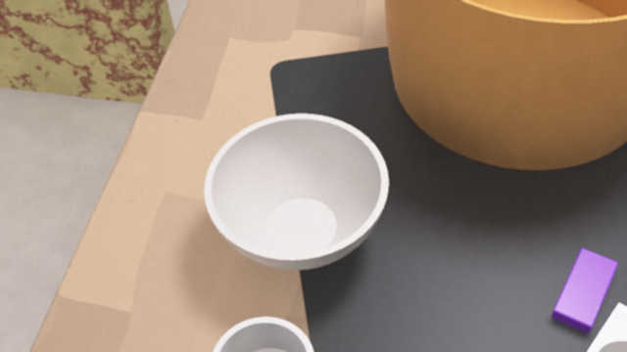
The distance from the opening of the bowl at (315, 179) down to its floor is 0.050 m.
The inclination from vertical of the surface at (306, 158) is 35 degrees.
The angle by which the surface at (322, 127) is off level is 80 degrees.
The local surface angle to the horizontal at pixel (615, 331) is 0 degrees.
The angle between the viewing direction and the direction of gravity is 38 degrees.
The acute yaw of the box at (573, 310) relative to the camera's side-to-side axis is 60 degrees.
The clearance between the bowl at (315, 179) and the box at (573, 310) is 0.119 m.
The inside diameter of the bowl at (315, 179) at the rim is 0.107 m.
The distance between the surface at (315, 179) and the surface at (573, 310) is 0.188 m.
